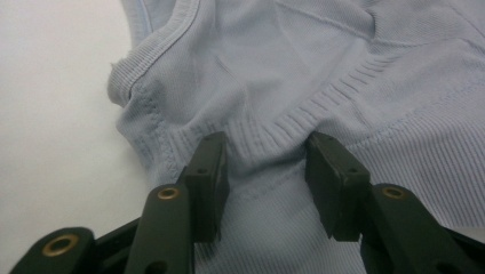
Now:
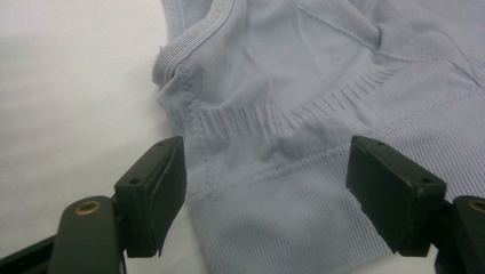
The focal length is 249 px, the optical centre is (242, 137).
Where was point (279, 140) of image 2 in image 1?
[266, 157]
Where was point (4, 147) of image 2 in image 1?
out of view
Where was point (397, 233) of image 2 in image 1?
on the gripper
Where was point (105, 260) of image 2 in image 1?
on the gripper
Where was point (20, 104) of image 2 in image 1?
out of view
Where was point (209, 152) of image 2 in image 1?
hidden
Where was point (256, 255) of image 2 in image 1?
out of view
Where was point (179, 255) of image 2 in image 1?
out of view
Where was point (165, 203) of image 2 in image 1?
on the gripper
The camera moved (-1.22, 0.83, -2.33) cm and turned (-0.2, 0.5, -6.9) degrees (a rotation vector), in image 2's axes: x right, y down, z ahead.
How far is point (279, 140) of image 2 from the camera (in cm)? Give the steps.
Same point in image 1: (266, 157)
Lens distortion: small
Without the rotation = (266, 157) rotated by (0.2, -0.5, 6.9) degrees = (261, 159)
Parallax in y = 159 - 140 = 19 px
Pixels from centre = 159 - 137 = 22 px
Depth = (focal length * move down - pixels from centre * move ahead) / parallax = (249 * 0.83 - 22 * (-2.33)) / 19 = (206.67 - (-51.26)) / 19 = 257.93 / 19 = 13.6 cm
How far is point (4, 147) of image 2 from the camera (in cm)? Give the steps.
Same point in image 1: out of view, so can't triangulate
Estimated depth ≈ 12.8 cm
